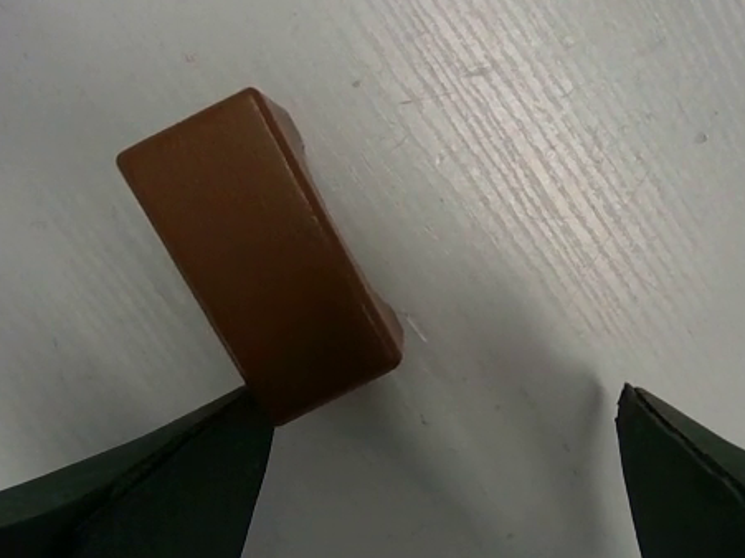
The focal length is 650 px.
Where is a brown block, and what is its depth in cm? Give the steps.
Location: (223, 184)
Opposite edges: (191, 117), (337, 394)
Size in the image = √((337 − 191)² + (394 − 117)²) = 313 px
Actual size ≈ 5.8 cm
Distance from the camera = focal length × actual size ÷ size in the image = 650 × 5.8 ÷ 313 = 12.0 cm
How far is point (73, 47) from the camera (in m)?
0.139
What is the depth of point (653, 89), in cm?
15.1
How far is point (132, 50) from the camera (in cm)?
14.0
